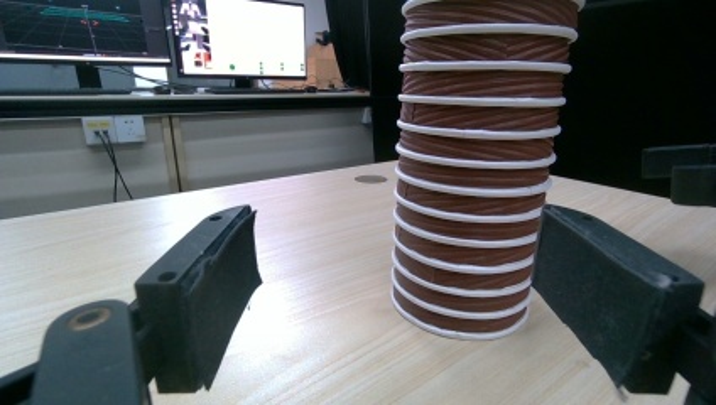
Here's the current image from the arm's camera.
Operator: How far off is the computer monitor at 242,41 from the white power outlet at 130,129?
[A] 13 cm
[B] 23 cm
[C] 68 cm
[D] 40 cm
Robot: C
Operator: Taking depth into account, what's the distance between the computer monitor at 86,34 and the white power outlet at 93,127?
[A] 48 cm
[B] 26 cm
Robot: A
